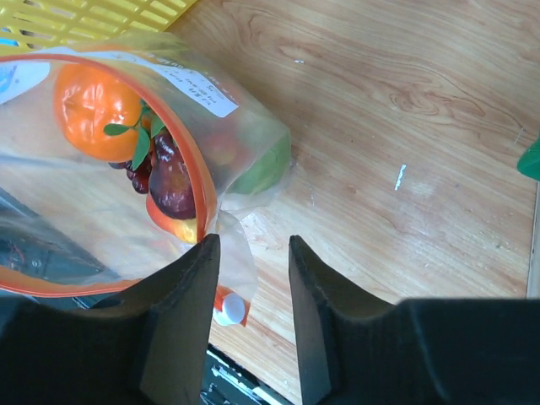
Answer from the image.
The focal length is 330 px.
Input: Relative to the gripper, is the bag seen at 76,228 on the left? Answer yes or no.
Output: yes
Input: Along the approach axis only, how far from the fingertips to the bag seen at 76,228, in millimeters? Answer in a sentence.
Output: The forward distance from the fingertips along the gripper's pointing direction to the bag seen at 76,228 is 192 mm.
